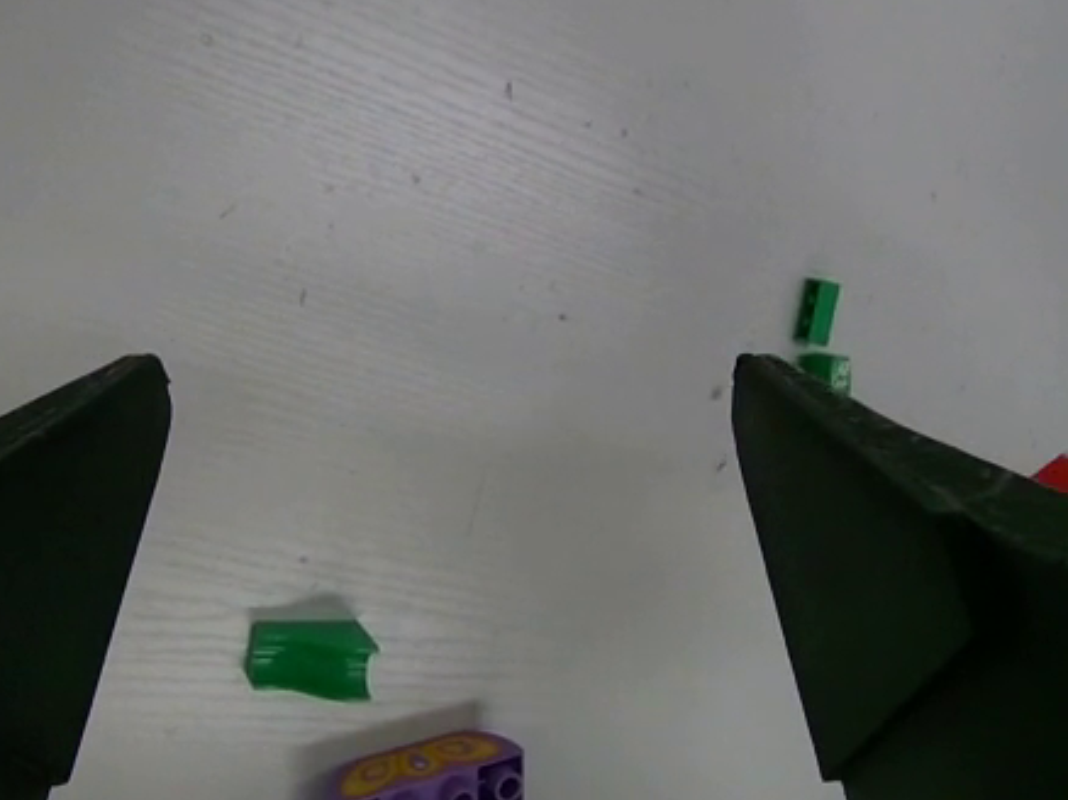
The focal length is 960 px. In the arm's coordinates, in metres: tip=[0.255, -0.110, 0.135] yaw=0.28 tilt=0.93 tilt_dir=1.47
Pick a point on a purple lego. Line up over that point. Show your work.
Purple lego: pixel (449, 789)
Going straight down, the gripper lands at: (256, 312)
Offset right in the picture ≈ 0.051 m
Offset up in the picture ≈ -0.142 m
Picture right, in the arm's axes = (cos(yaw), sin(yaw)) = (cos(0.28), sin(0.28)) = (0.961, 0.276)
Picture up, in the arm's axes = (-sin(yaw), cos(yaw)) = (-0.276, 0.961)
Move = offset right × picture right + offset up × picture up = 0.051 × (0.961, 0.276) + (-0.142) × (-0.276, 0.961) = (0.088, -0.122) m
Target = tip + move = (0.255, -0.110) + (0.088, -0.122) = (0.343, -0.232) m
Length of the move = √(0.088² + (-0.122)²) = 0.150 m
Lined up to begin with (within 0.02 m)? 0.150 ≥ 0.02, so no
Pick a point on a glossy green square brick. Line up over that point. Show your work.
Glossy green square brick: pixel (818, 308)
Going straight down, the gripper lands at: (256, 312)
Offset right in the picture ≈ 0.202 m
Offset up in the picture ≈ -0.007 m
Picture right, in the arm's axes = (cos(yaw), sin(yaw)) = (cos(0.28), sin(0.28)) = (0.961, 0.276)
Picture up, in the arm's axes = (-sin(yaw), cos(yaw)) = (-0.276, 0.961)
Move = offset right × picture right + offset up × picture up = 0.202 × (0.961, 0.276) + (-0.007) × (-0.276, 0.961) = (0.196, 0.049) m
Target = tip + move = (0.255, -0.110) + (0.196, 0.049) = (0.451, -0.061) m
Length of the move = √(0.196² + 0.049²) = 0.202 m
Lined up to begin with (within 0.02 m)? 0.202 ≥ 0.02, so no
